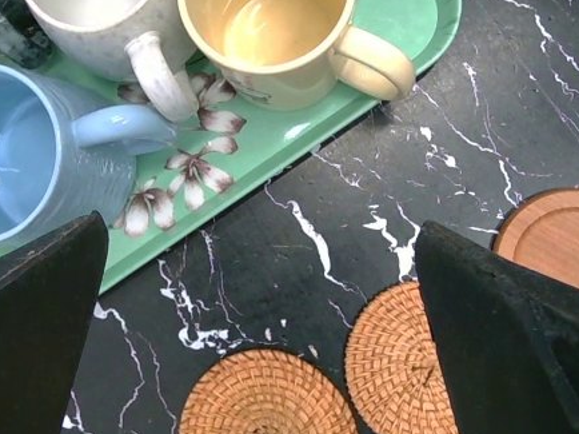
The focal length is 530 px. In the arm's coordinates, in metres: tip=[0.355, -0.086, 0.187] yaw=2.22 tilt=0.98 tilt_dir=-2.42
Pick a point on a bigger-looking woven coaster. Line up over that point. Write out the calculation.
Bigger-looking woven coaster: at (266, 419)
Spot straight below the gripper: (294, 226)
Error right in the picture ~ -0.016 m
Error up in the picture ~ -0.114 m
Picture right, in the arm's axes = (cos(yaw), sin(yaw)) = (cos(2.22), sin(2.22)) = (-0.605, 0.797)
Picture up, in the arm's axes = (-sin(yaw), cos(yaw)) = (-0.797, -0.605)
Move = error right * picture right + error up * picture up = -0.016 * (-0.605, 0.797) + (-0.114) * (-0.797, -0.605) = (0.101, 0.056) m
New position = tip + move = (0.355, -0.086) + (0.101, 0.056) = (0.456, -0.030) m
Length of the move = sqrt(0.101**2 + 0.056**2) = 0.115 m
Lined up already (within 0.02 m)? 0.115 >= 0.02, so no
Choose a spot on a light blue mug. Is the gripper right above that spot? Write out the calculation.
Light blue mug: at (8, 152)
Spot straight below the gripper: (294, 226)
Error right in the picture ~ -0.182 m
Error up in the picture ~ 0.046 m
Picture right, in the arm's axes = (cos(yaw), sin(yaw)) = (cos(2.22), sin(2.22)) = (-0.605, 0.797)
Picture up, in the arm's axes = (-sin(yaw), cos(yaw)) = (-0.797, -0.605)
Move = error right * picture right + error up * picture up = -0.182 * (-0.605, 0.797) + 0.046 * (-0.797, -0.605) = (0.073, -0.173) m
New position = tip + move = (0.355, -0.086) + (0.073, -0.173) = (0.428, -0.259) m
Length of the move = sqrt(0.073**2 + (-0.173)**2) = 0.188 m
Lined up (within 0.02 m)? 0.188 >= 0.02, so no
